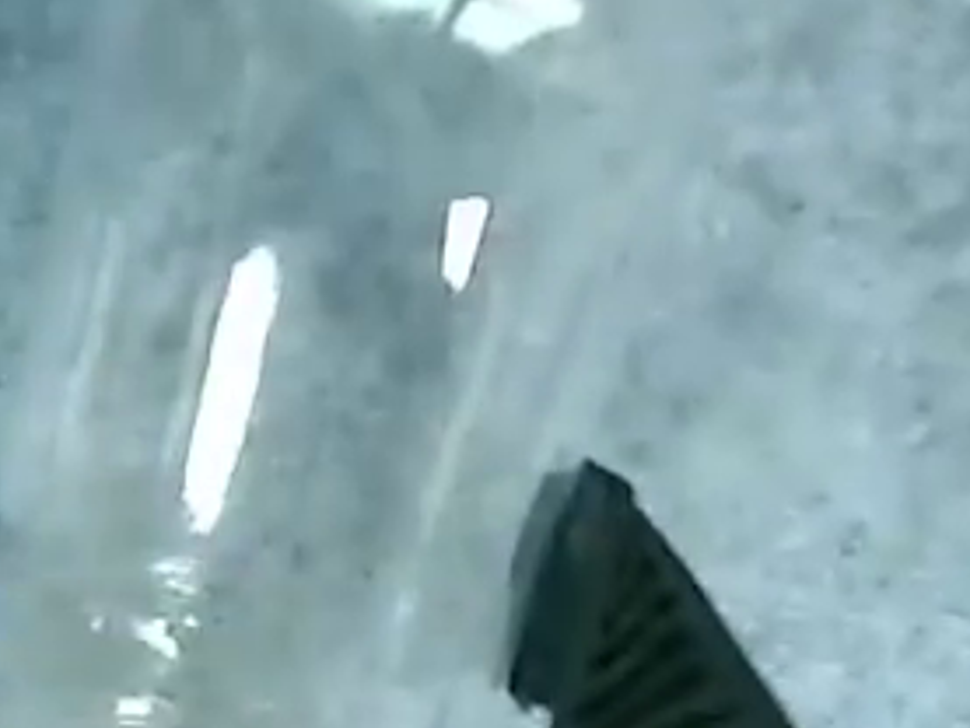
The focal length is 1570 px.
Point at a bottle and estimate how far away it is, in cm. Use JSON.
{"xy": [393, 36], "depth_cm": 11.5}
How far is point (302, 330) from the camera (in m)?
0.123
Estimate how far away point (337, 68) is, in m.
0.115
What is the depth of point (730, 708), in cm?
9.8
